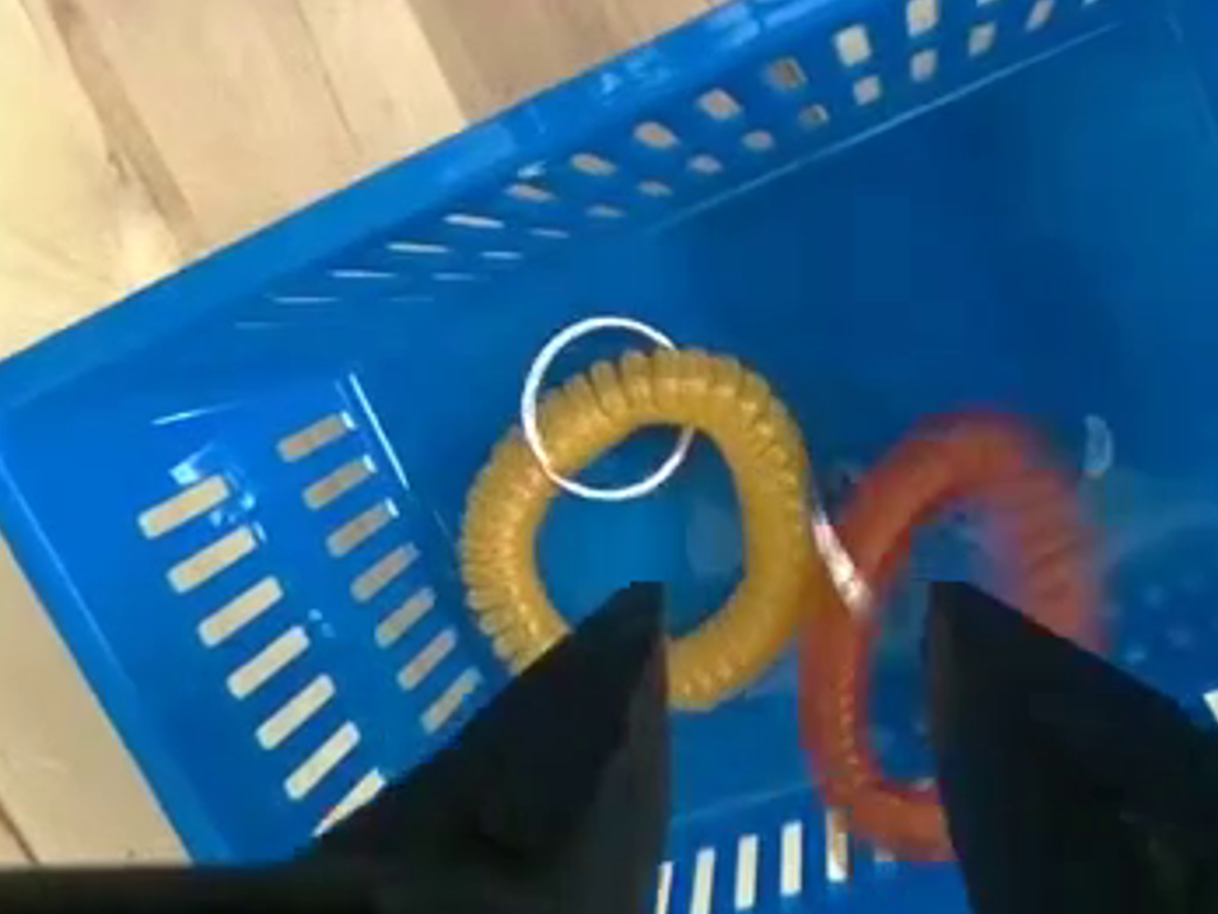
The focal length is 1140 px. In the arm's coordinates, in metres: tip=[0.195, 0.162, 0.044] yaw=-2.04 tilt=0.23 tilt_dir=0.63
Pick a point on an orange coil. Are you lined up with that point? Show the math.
Orange coil: pixel (971, 464)
Spot straight below the gripper: (855, 484)
Gap right in the picture ≈ 0.015 m
Gap up in the picture ≈ 0.004 m
Picture right, in the arm's axes = (cos(yaw), sin(yaw)) = (cos(-2.04), sin(-2.04)) = (-0.452, -0.892)
Picture up, in the arm's axes = (-sin(yaw), cos(yaw)) = (0.892, -0.452)
Move = gap right × picture right + gap up × picture up = 0.015 × (-0.452, -0.892) + 0.004 × (0.892, -0.452) = (-0.003, -0.015) m
New position = tip + move = (0.195, 0.162) + (-0.003, -0.015) = (0.192, 0.147) m
Length of the move = √((-0.003)² + (-0.015)²) = 0.015 m
Lined up (within 0.02 m)? 0.015 < 0.02, so yes
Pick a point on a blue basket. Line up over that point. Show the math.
Blue basket: pixel (1170, 159)
Spot straight below the gripper: (855, 484)
Gap right in the picture ≈ 0.038 m
Gap up in the picture ≈ 0.043 m
Picture right, in the arm's axes = (cos(yaw), sin(yaw)) = (cos(-2.04), sin(-2.04)) = (-0.452, -0.892)
Picture up, in the arm's axes = (-sin(yaw), cos(yaw)) = (0.892, -0.452)
Move = gap right × picture right + gap up × picture up = 0.038 × (-0.452, -0.892) + 0.043 × (0.892, -0.452) = (0.021, -0.053) m
New position = tip + move = (0.195, 0.162) + (0.021, -0.053) = (0.216, 0.109) m
Length of the move = √(0.021² + (-0.053)²) = 0.057 m
Lined up before the move (within 0.02 m)? 0.057 ≥ 0.02, so no
